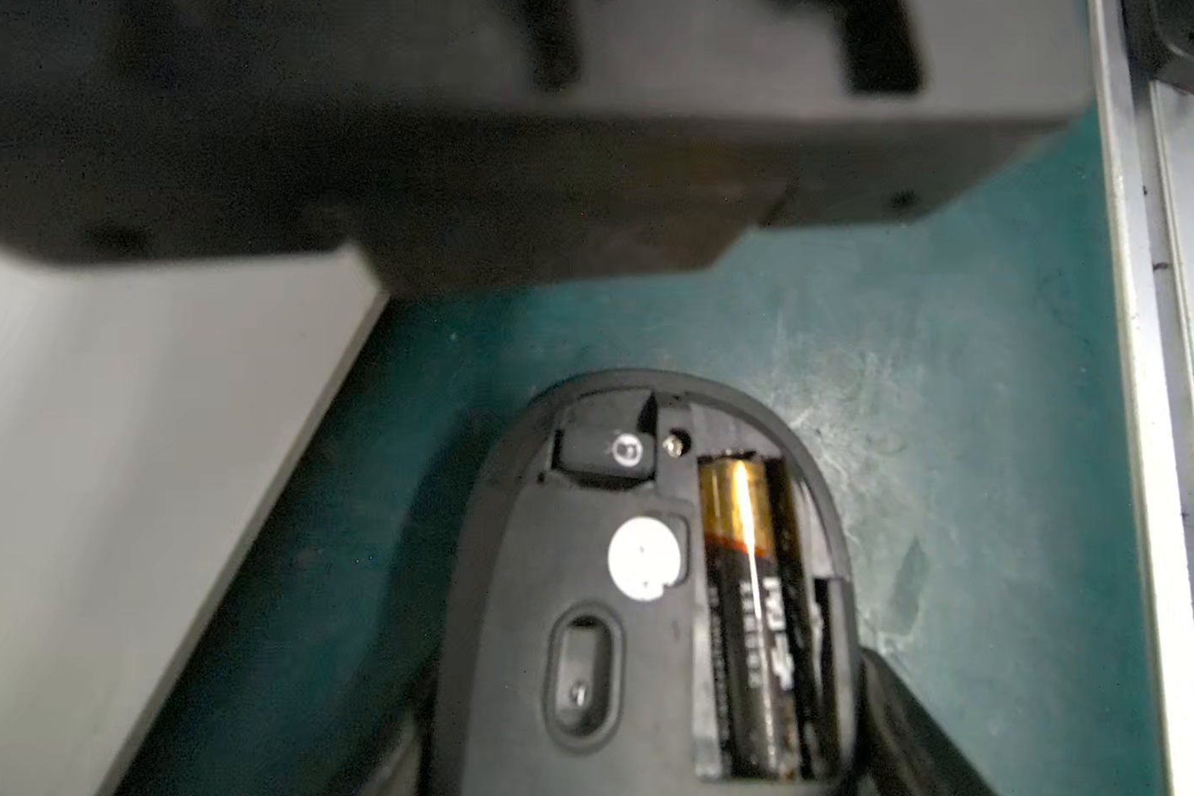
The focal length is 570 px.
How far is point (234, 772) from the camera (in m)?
0.09
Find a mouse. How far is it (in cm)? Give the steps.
Position in the image: (641, 678)
Edge pixels: (446, 627), (855, 627)
Size in the image = 855 - 446 = 409 px
Real size ≈ 5.3 cm
Depth = focal length * real size / size in the image = 570 * 5.3 / 409 = 7.4 cm
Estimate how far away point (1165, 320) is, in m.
0.16
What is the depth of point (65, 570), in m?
0.09
